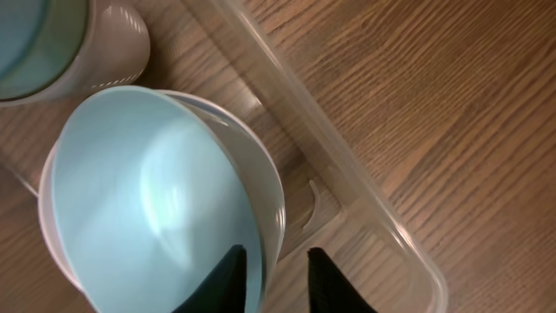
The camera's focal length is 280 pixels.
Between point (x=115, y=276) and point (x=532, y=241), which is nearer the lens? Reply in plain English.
Between point (x=532, y=241) and point (x=115, y=276), the one that comes first in depth is point (x=115, y=276).
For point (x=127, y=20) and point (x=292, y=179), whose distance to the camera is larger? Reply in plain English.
Depth comparison of point (x=127, y=20) and point (x=292, y=179): the farther is point (x=292, y=179).
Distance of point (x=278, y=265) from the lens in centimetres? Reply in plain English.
The camera sees point (x=278, y=265) at a depth of 20.9 centimetres.
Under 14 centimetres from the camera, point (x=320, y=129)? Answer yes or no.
No
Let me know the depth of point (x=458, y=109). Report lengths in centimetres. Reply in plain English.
Relative to the camera, point (x=458, y=109) sits at a depth of 19.4 centimetres.
